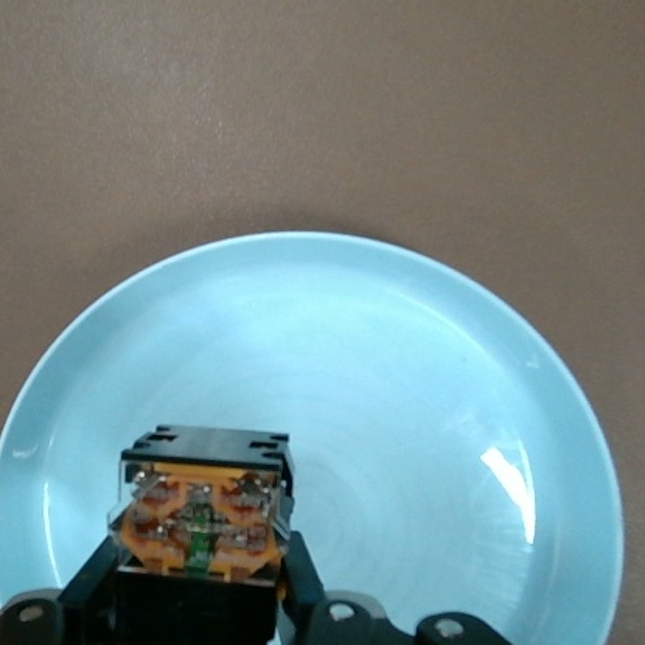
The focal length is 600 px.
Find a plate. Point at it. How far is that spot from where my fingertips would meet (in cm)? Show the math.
Where the fingertips would meet: at (203, 584), depth ≈ 16.4 cm
Plate: at (456, 477), depth ≈ 18.6 cm
Ahead = object depth − fingertip depth = 18.6 − 16.4 = 2.2 cm
Right of the fingertips ≈ 7.7 cm
Down from the fingertips ≈ -2.5 cm
Straight-line distance = √(ahead² + right² + down²) = √(2.2² + 7.7² + (-2.5)²) = 8.4 cm
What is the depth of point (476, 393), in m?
0.180
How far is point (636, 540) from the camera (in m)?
0.192
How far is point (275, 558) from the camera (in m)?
0.126
